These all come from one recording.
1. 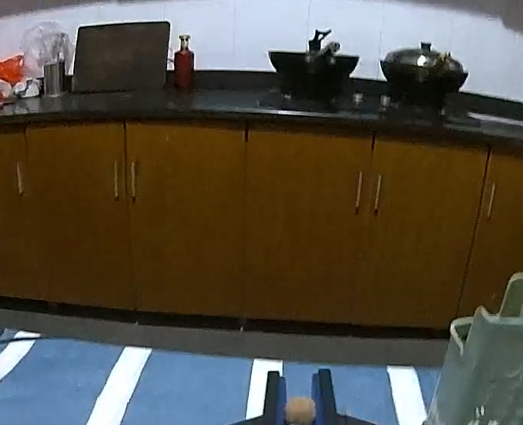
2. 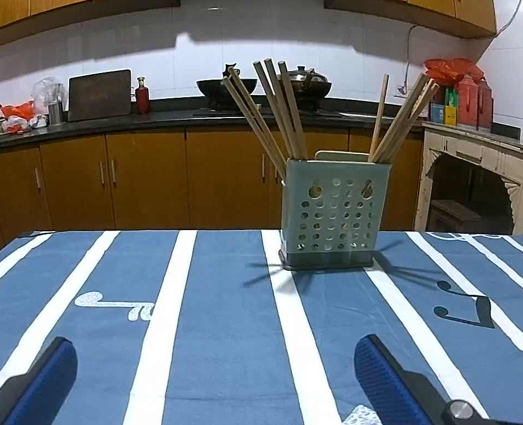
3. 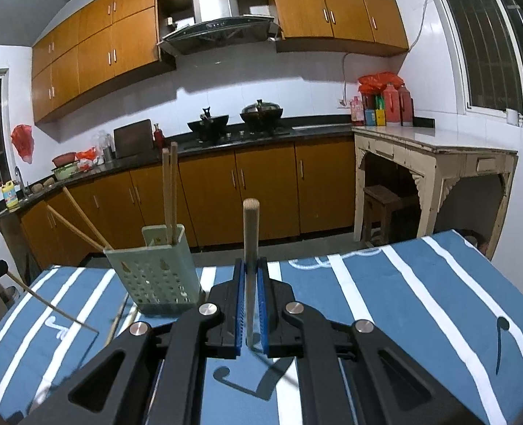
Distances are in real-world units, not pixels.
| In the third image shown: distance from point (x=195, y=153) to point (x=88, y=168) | 131 centimeters |
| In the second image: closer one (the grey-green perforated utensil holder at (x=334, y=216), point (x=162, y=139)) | the grey-green perforated utensil holder at (x=334, y=216) |
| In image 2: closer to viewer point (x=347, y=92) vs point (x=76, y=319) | point (x=76, y=319) |
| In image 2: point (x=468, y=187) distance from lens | 166 centimeters |
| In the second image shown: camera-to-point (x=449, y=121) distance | 191 centimeters |
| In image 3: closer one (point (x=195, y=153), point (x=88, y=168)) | point (x=195, y=153) |
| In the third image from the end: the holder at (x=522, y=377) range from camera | 28 centimeters |
